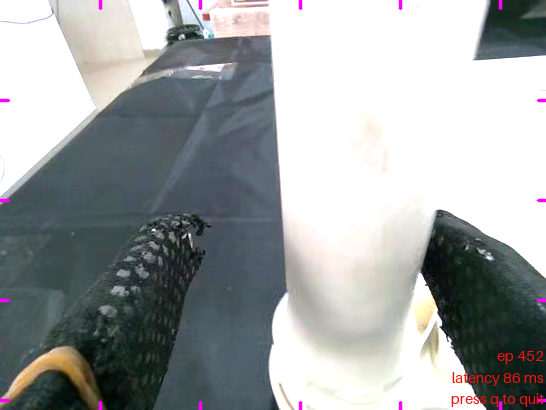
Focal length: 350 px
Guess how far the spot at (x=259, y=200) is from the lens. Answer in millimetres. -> ~251 mm
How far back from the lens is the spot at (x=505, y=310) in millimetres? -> ~63 mm
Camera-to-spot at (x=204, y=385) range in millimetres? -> ~156 mm
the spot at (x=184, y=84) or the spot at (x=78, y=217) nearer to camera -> The spot at (x=78, y=217)
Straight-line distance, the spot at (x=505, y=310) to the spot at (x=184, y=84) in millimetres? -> ~442 mm
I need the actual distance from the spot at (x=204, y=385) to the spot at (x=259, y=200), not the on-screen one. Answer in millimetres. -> ~129 mm
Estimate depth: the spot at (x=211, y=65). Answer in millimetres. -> ~480 mm
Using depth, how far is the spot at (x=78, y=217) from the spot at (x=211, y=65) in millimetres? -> ~308 mm
